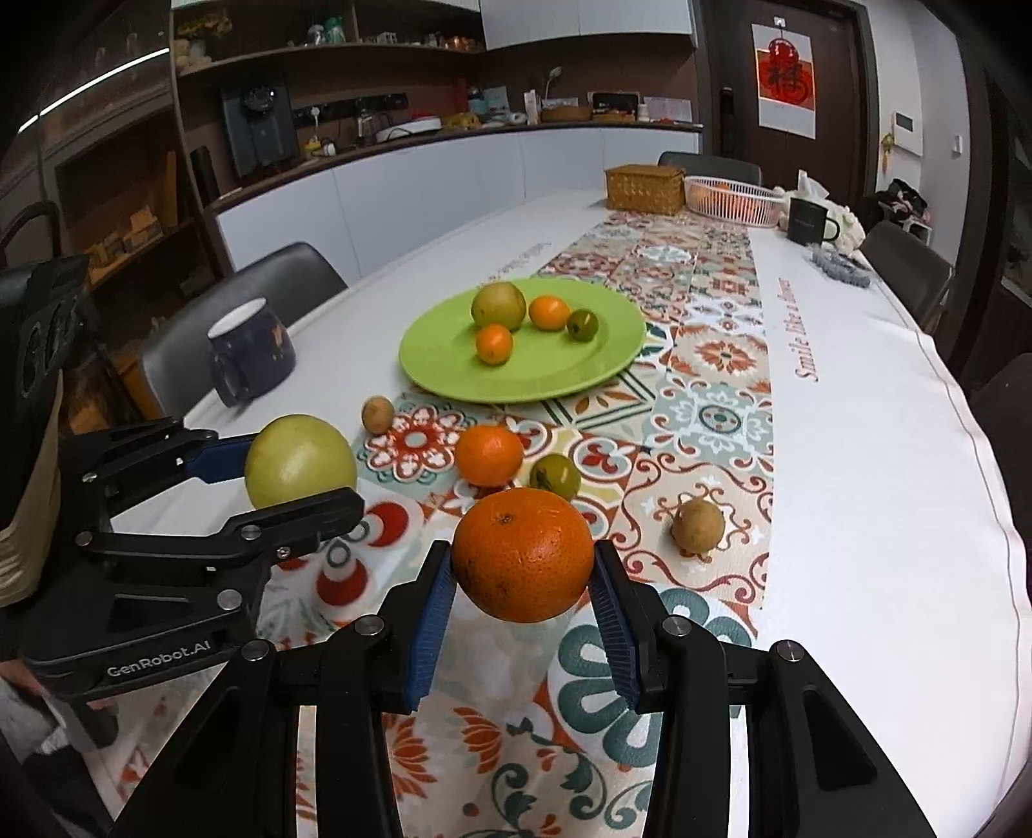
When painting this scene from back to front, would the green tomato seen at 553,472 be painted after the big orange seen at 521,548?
no
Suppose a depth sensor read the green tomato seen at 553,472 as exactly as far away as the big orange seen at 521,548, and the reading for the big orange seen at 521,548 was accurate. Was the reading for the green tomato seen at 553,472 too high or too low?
too low
